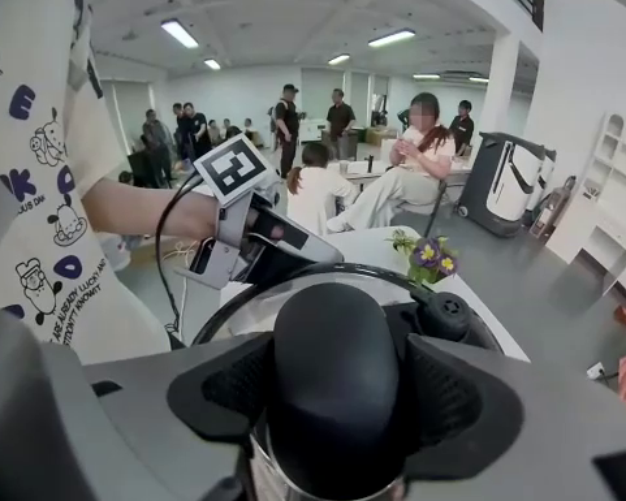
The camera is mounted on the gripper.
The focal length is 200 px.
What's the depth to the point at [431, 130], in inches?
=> 42.1 in
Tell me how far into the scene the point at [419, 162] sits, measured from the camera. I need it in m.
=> 1.132 m
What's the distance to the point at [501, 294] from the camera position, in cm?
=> 114.7 cm
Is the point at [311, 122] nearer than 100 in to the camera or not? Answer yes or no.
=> no
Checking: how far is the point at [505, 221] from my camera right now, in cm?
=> 148.7 cm
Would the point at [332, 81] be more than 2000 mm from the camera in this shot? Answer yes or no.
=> yes
